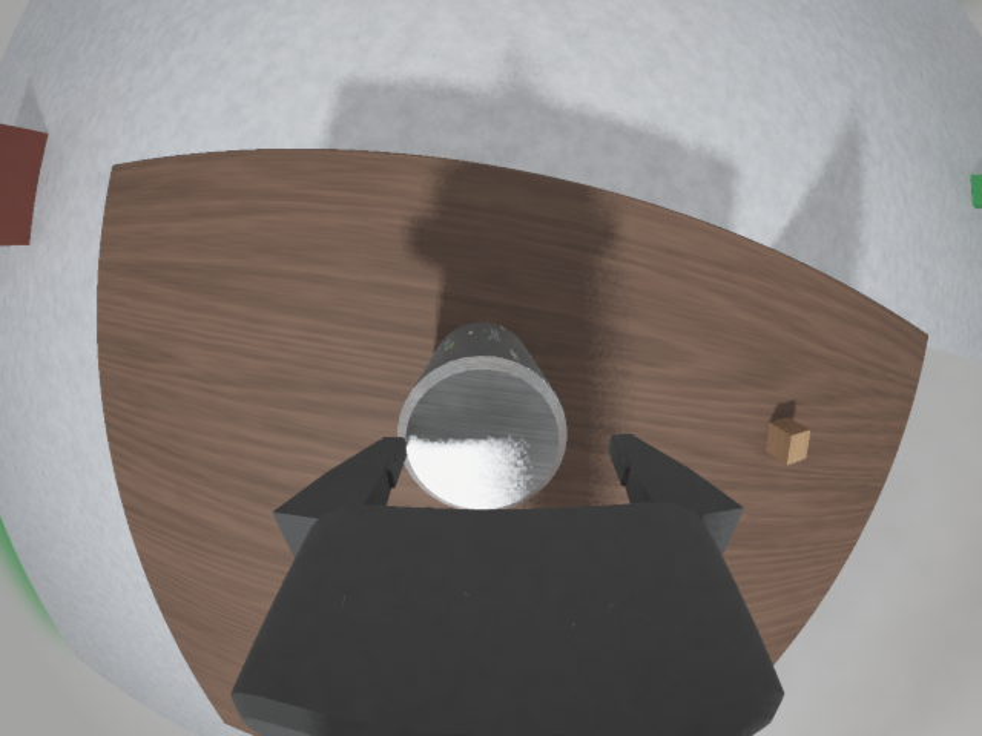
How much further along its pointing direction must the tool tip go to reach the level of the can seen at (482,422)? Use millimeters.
7 millimeters
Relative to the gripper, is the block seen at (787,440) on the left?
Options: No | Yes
No
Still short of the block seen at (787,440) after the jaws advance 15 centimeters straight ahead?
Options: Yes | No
No
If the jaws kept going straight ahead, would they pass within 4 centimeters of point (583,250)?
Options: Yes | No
No
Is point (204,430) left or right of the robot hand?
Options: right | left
left
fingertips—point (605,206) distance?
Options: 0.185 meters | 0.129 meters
0.185 meters
